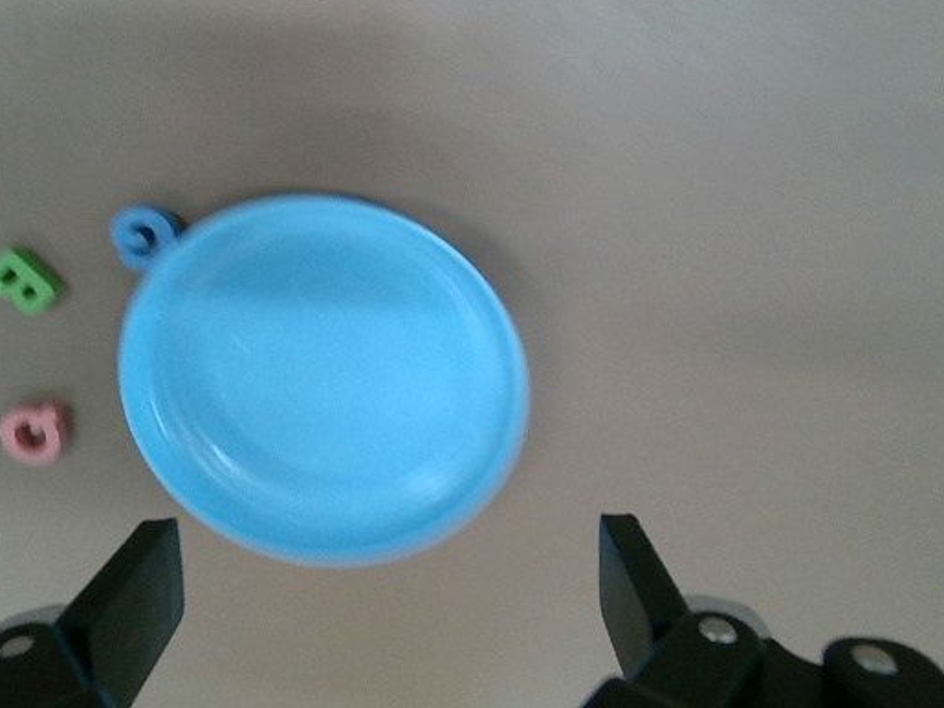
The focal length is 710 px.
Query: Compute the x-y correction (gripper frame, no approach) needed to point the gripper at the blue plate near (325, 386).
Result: 0.045 metres left; 0.023 metres down
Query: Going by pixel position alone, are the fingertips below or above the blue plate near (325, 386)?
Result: below
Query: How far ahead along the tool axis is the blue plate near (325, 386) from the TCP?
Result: 0.201 metres
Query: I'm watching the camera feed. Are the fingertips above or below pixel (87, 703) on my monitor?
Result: above
